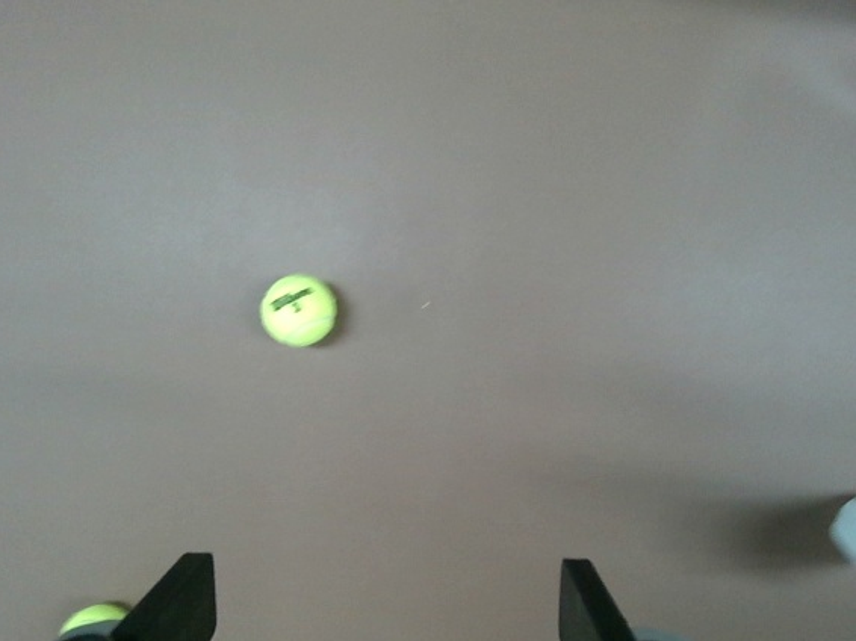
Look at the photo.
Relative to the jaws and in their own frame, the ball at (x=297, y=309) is 107 mm to the left, 84 mm up and 380 mm forward.
